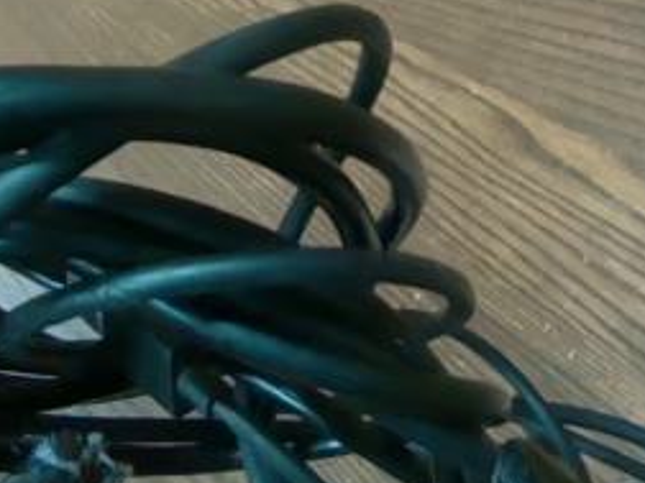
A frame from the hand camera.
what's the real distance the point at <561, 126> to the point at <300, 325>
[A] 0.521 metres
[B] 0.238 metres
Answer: [B] 0.238 metres
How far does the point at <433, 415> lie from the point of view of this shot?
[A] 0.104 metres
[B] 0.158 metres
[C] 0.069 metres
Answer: [A] 0.104 metres
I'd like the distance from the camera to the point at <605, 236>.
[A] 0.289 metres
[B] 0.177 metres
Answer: [A] 0.289 metres
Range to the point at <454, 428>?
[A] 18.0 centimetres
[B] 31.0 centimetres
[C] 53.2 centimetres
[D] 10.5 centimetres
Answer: [D] 10.5 centimetres
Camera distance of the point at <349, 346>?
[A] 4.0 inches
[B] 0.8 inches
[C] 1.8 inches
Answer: [A] 4.0 inches
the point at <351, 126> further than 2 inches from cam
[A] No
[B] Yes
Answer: [B] Yes
